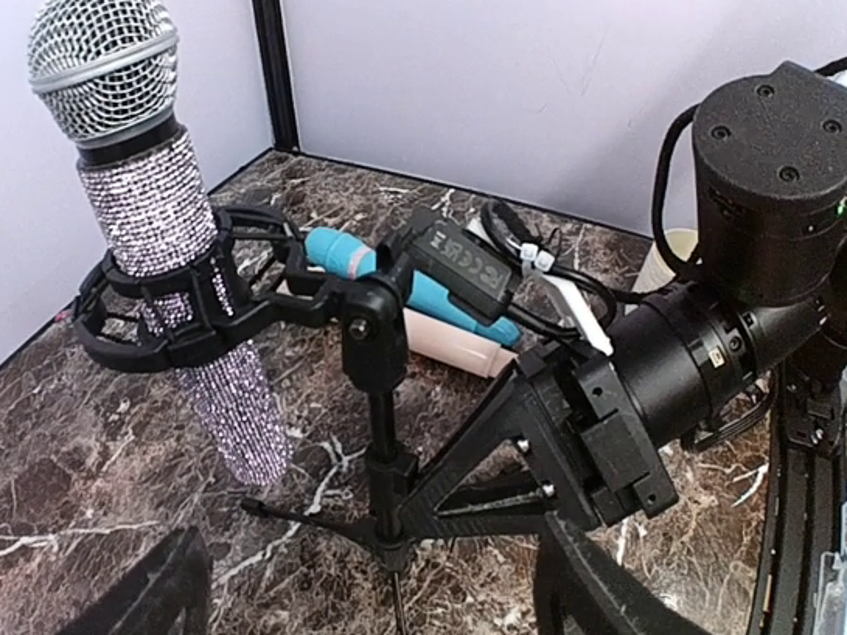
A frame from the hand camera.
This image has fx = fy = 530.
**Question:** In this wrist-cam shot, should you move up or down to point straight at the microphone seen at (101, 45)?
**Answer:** up

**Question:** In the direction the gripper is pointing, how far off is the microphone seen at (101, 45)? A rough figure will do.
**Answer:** 9 cm

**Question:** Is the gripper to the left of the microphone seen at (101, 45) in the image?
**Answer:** no

